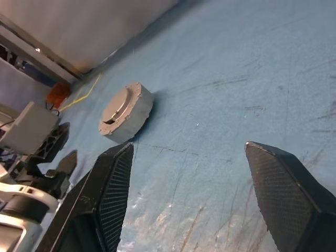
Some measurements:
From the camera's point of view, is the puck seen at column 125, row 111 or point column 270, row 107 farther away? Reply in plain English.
Of point column 270, row 107 and the puck seen at column 125, row 111, the more distant from the viewpoint is the puck seen at column 125, row 111.

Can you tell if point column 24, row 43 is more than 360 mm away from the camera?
Yes

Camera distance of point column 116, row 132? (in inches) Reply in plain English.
Looking through the camera, point column 116, row 132 is about 11.0 in away.

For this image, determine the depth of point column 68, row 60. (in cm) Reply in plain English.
In camera coordinates, point column 68, row 60 has a depth of 92.1 cm.

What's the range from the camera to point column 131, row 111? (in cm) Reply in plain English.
Measured from the camera, point column 131, row 111 is 27.3 cm away.

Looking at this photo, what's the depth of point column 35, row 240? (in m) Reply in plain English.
Looking through the camera, point column 35, row 240 is about 0.240 m away.

